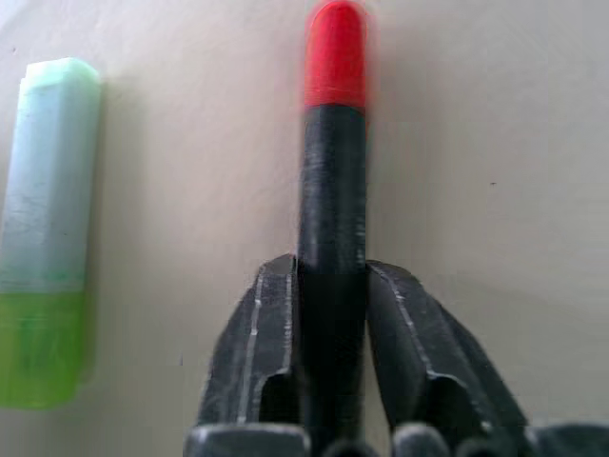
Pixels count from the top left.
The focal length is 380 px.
> Estimate the camera's range to the spot at pixel (36,317). Round it.
Approximately 0.10 m.
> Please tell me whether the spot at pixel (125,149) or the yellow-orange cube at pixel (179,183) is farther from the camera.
Yellow-orange cube not visible.
> Point to a red marker, then give the depth in metres.
(334,180), 0.09 m
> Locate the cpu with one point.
Not in the image.
